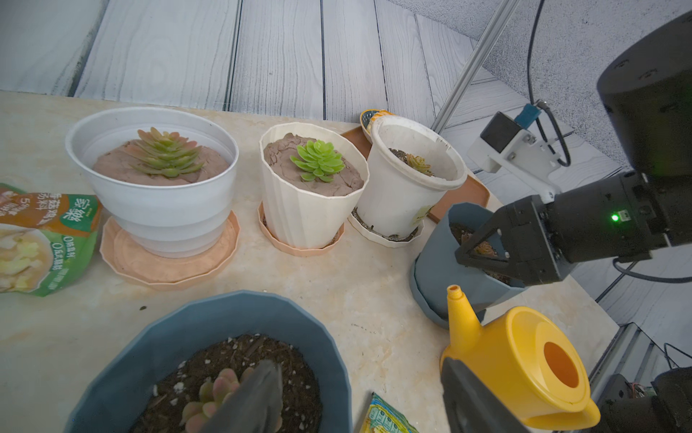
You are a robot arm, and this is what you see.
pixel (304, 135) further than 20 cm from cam Yes.
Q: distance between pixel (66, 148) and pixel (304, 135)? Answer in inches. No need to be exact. 9 in.
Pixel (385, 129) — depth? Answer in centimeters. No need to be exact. 42 cm.
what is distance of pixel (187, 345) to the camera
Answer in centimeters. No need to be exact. 18 cm.
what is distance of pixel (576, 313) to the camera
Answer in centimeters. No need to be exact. 51 cm.
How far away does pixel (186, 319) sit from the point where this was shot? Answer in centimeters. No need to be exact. 16 cm.
